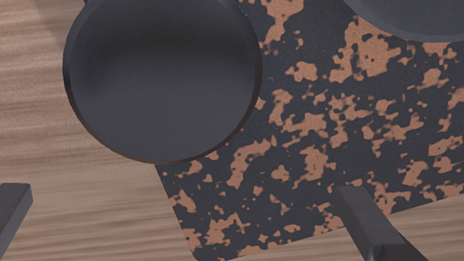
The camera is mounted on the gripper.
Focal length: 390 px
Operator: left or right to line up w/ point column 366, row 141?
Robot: Right
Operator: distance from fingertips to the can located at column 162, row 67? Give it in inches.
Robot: 2.4 in
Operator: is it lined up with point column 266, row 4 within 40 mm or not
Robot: No
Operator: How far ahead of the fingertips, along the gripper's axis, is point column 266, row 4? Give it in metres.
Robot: 0.091 m
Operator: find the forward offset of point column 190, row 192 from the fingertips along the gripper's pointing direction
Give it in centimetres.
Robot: 8.7 cm
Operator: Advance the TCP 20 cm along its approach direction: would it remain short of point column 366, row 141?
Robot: No
